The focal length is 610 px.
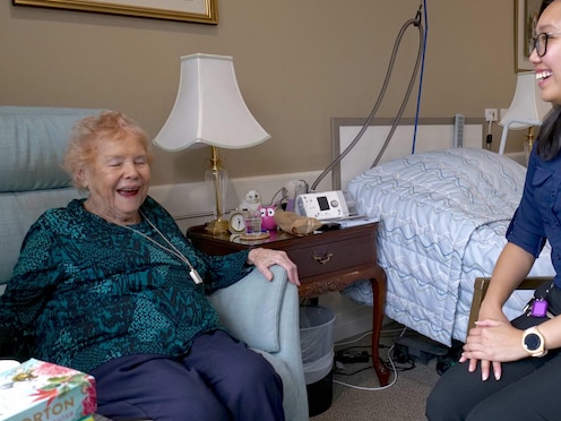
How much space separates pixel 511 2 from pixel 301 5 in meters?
1.49

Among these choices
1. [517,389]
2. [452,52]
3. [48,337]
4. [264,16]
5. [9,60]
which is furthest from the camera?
[452,52]

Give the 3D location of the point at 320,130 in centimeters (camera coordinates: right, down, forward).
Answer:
(17, -34, 261)

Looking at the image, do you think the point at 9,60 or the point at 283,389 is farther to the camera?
the point at 9,60

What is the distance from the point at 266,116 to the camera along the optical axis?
244 cm

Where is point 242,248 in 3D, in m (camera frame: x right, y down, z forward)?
(-0.11, 0.12, 1.88)

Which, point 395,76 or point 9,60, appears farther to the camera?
point 395,76

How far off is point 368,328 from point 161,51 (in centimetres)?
155

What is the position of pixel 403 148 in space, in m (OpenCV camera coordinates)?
(0.59, -0.29, 2.86)

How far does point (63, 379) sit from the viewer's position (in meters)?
0.78

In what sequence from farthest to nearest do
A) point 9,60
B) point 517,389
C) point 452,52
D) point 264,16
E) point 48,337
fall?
point 452,52
point 264,16
point 9,60
point 48,337
point 517,389

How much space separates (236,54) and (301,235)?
2.62 ft

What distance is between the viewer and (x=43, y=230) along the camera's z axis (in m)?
1.46

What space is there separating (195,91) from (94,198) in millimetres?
526

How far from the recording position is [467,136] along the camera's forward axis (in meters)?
3.14

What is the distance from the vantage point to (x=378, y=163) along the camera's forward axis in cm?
280

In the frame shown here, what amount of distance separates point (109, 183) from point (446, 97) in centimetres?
204

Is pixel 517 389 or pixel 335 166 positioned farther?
pixel 335 166

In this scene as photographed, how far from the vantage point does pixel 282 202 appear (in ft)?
7.92

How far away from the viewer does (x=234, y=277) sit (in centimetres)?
162

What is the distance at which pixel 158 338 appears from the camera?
1.40 meters

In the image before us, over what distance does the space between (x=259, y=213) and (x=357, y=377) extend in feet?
2.66

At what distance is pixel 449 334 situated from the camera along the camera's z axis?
2047mm
